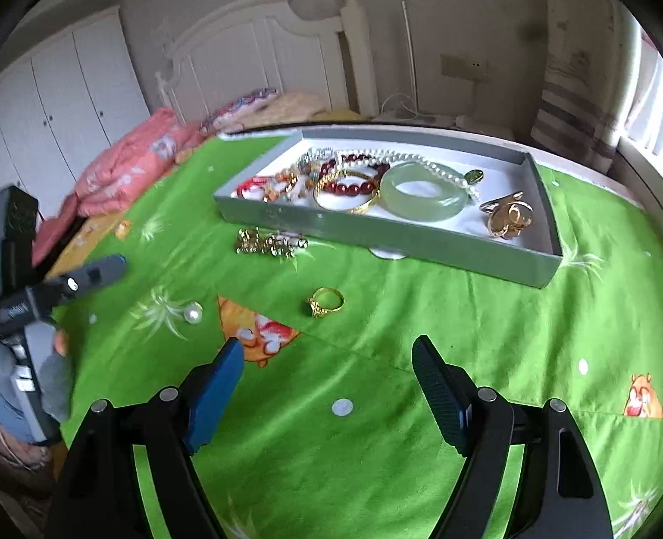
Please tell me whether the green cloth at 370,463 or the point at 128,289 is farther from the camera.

The point at 128,289 is farther.

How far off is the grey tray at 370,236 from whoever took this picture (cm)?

Its depth is about 18.2 centimetres.

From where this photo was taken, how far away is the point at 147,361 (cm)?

Somewhere near 15.5 centimetres.

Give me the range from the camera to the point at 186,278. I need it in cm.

The depth is 20.7 centimetres.

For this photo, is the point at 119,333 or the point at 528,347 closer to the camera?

Going with the point at 528,347.

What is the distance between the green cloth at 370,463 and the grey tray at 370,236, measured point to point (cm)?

The distance is about 14.0 centimetres.

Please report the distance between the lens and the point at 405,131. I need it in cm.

Its depth is about 27.2 centimetres.

